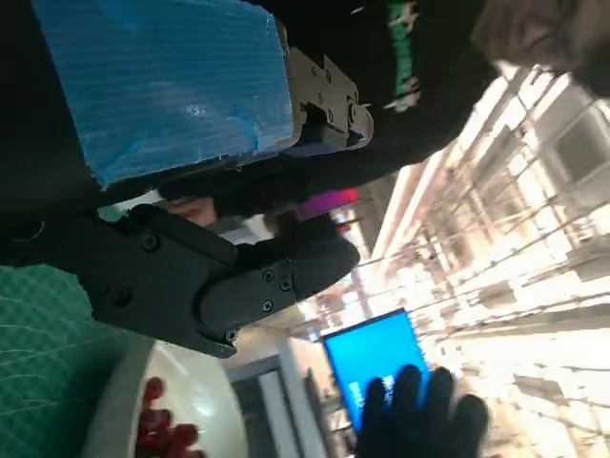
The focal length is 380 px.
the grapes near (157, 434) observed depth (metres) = 0.32
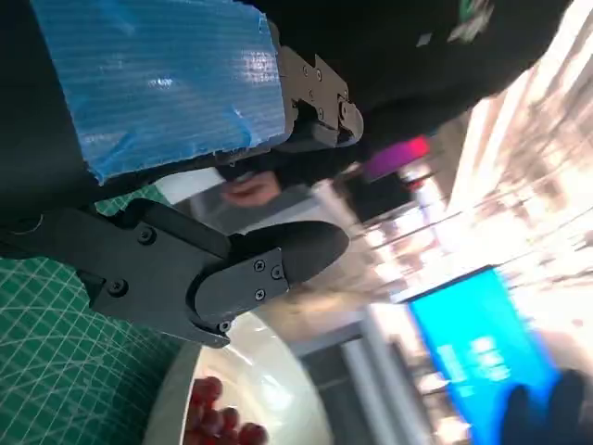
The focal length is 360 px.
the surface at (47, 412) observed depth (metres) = 0.20
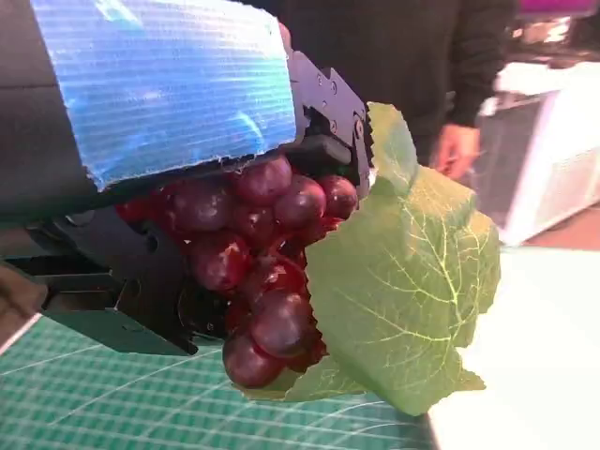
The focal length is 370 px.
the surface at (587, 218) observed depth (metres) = 1.86
